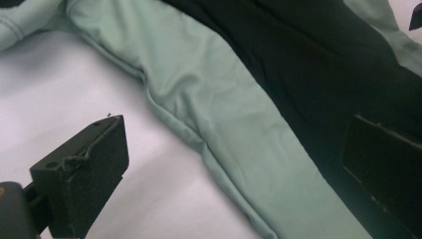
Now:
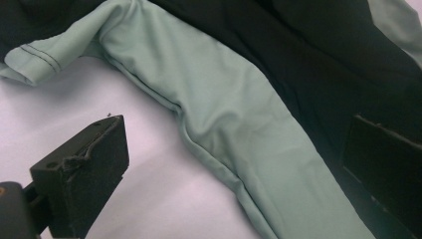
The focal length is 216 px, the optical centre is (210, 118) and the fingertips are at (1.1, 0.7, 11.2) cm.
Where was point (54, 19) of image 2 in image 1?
out of view
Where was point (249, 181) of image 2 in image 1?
[211, 141]
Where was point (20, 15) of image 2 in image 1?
out of view
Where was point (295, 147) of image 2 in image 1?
[258, 111]
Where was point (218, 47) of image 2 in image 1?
[182, 18]
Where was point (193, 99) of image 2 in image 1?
[156, 63]
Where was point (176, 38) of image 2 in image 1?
[141, 9]
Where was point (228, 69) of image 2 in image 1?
[191, 37]
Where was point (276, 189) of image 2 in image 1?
[239, 148]
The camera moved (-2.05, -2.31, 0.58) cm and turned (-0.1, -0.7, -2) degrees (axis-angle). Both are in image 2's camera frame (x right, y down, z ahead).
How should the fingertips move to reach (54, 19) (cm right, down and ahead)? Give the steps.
In image 1: out of view, so can't triangulate
Depth by eye ≈ 13.3 cm
Right of the camera = (x - centre x) · depth / focal length = (54 - 210) · 13.3 / 216 = -9.6 cm
Down from the camera = (y - centre y) · depth / focal length = (19 - 118) · 13.3 / 216 = -6.1 cm
From the fingertips = (right, down, depth) - fingertips = (-9.6, -6.1, 13.3) - (1.1, 0.7, 11.2) = (-10.7, -6.8, 2.1) cm
Would the fingertips close on that exact spot? no
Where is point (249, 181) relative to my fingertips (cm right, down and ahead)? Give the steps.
In image 1: (211, 141)
Lens distortion: small
Without the rotation = (211, 141) rotated by (0.1, 0.7, 2) degrees = (213, 141)
Shift in y = 141 - 181 = -40 px
Pixels from centre = 141 - 118 = 23 px
Depth = (focal length · move down - pixels from centre · move ahead) / shift = (216 · (-2.31) - 23 · 0.58) / (-40) = (-498.96 - 13.34) / (-40) = -512.3 / (-40) = 12.8 cm
Right of the camera = (x - centre x) · depth / focal length = (249 - 210) · 12.8 / 216 = 2.3 cm
Down from the camera = (y - centre y) · depth / focal length = (181 - 118) · 12.8 / 216 = 3.7 cm
From the fingertips = (right, down, depth) - fingertips = (2.3, 3.7, 12.8) - (1.1, 0.7, 11.2) = (1.2, 3.0, 1.6) cm
Would the fingertips close on that exact spot? no
